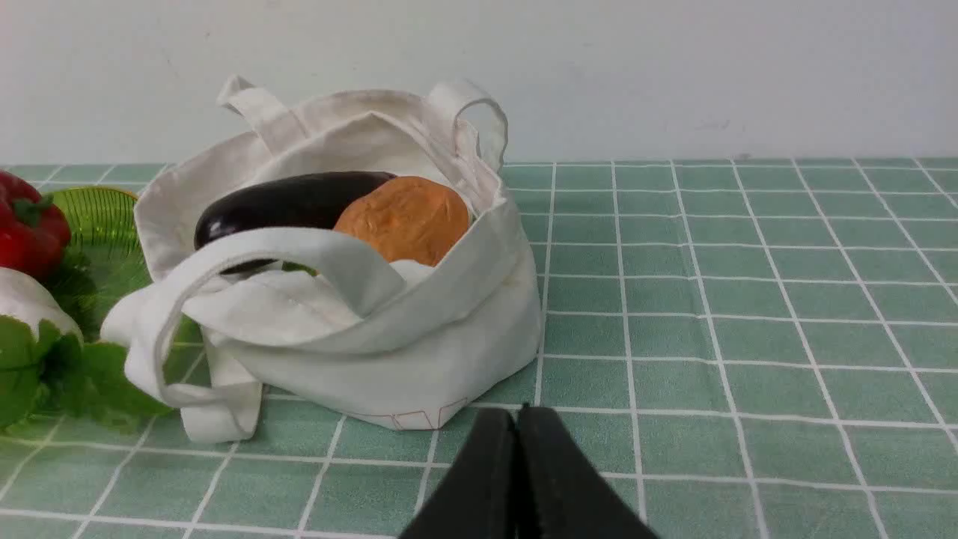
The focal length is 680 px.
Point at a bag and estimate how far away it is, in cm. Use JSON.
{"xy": [387, 339], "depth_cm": 28.8}
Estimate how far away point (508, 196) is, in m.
0.333
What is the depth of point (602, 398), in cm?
35.9
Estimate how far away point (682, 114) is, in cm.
58.7
